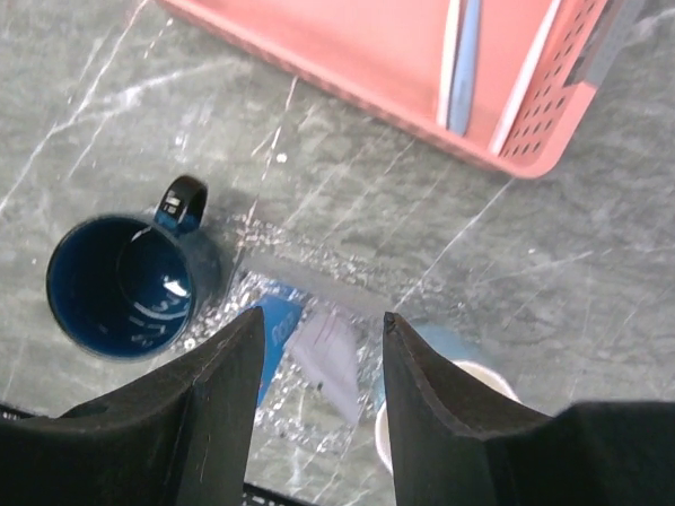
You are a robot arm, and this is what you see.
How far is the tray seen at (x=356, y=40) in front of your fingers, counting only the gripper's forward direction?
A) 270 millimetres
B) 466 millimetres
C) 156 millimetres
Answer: A
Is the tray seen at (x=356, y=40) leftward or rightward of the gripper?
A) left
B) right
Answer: B
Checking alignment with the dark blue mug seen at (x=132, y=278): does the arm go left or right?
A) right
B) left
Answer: B
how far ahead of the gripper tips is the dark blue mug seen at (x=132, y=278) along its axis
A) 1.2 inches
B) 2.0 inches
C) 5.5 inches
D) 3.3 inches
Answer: C
